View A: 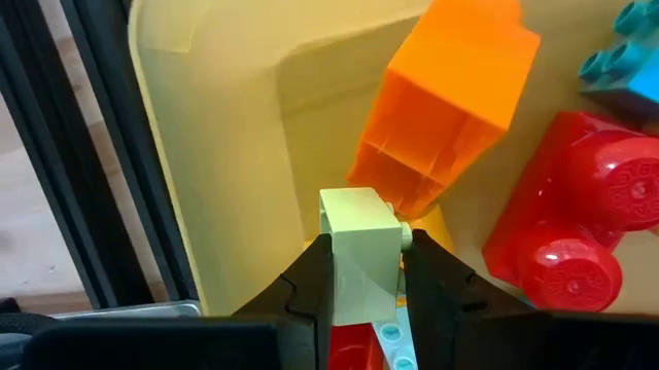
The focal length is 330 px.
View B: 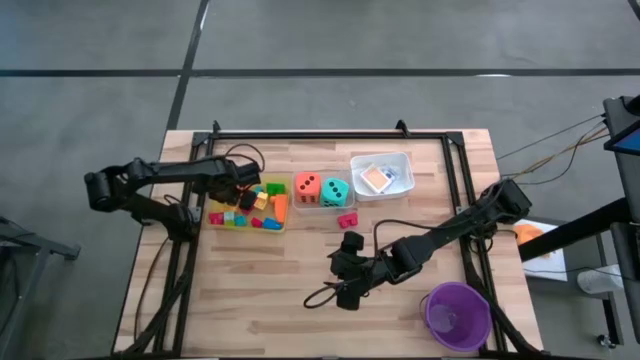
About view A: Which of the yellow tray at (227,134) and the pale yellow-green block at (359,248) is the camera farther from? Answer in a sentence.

Out of the yellow tray at (227,134) and the pale yellow-green block at (359,248), the one further from the camera is the yellow tray.

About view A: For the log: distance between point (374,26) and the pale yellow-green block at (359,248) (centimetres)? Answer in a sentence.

The actual distance between point (374,26) and the pale yellow-green block at (359,248) is close to 9.1 centimetres.

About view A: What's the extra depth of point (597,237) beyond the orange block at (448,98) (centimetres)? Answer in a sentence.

The additional distance from the camera to point (597,237), beyond the orange block at (448,98), is 2.3 centimetres.

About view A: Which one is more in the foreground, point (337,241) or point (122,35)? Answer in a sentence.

Of point (337,241) and point (122,35), the camera is closer to point (337,241).

